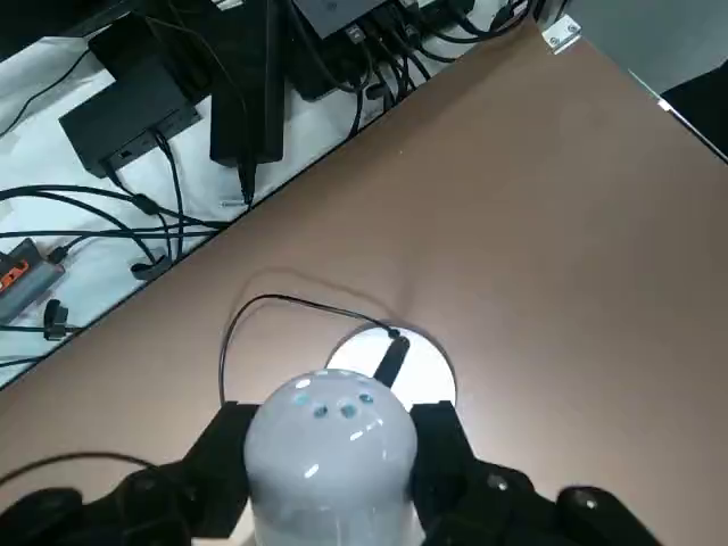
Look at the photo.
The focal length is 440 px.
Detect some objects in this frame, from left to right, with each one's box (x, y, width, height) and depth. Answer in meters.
- black cable: [0, 452, 190, 47], 0.465 m
- black cable: [0, 229, 220, 11], 0.508 m
- black cable: [136, 0, 121, 206], 0.516 m
- black cable: [152, 131, 32, 129], 0.546 m
- black power adapter: [204, 0, 80, 204], 0.506 m
- black cable: [218, 293, 181, 112], 0.473 m
- black cable: [282, 0, 92, 93], 0.430 m
- white round disc: [326, 326, 130, 85], 0.459 m
- black cable: [412, 0, 120, 44], 0.529 m

